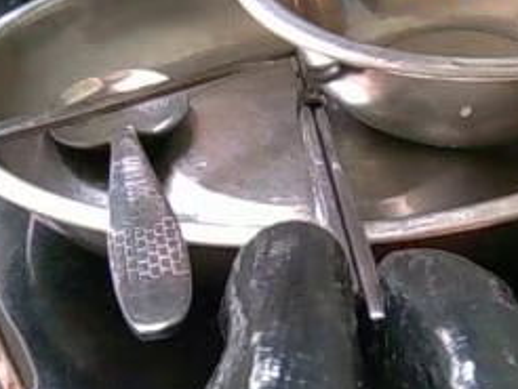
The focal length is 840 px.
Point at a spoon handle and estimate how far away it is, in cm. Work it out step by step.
Location: (148, 255)
Endpoints: (108, 240), (178, 226)
Apparent span = √((178 - 108)² + (240 - 226)²) = 71 px
True span ≈ 1.5 cm
Distance = focal length · true span / apparent span = 840 · 1.5 / 71 = 17.7 cm
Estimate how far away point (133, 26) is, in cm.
28.2
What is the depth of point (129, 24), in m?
0.28
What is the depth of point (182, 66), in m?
0.28
